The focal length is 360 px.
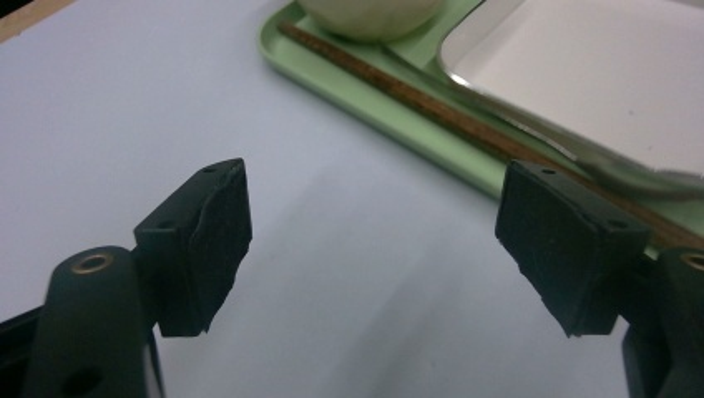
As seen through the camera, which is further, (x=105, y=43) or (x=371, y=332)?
(x=105, y=43)

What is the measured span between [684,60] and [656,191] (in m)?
0.104

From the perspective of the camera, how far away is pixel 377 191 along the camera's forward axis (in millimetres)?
177

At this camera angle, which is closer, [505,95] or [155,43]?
[505,95]

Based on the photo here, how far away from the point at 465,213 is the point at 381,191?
0.041 m

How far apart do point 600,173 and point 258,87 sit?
192mm

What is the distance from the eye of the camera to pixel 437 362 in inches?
5.28

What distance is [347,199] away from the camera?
0.176 m

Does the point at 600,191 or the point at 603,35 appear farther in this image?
the point at 603,35

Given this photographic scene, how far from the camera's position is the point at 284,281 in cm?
15.8

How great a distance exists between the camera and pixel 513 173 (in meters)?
0.100

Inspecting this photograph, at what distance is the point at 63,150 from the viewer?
21.8 cm

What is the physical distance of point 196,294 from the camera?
2.98 inches

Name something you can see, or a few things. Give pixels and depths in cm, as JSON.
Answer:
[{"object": "plate", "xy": [581, 75], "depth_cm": 20.1}]

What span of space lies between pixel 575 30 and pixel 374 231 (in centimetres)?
18.4

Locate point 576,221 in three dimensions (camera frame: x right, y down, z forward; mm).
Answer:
(49, 5, 78)

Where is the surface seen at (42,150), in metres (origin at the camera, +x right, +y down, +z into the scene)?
(-0.191, -0.030, 0.221)

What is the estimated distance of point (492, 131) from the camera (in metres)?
0.177
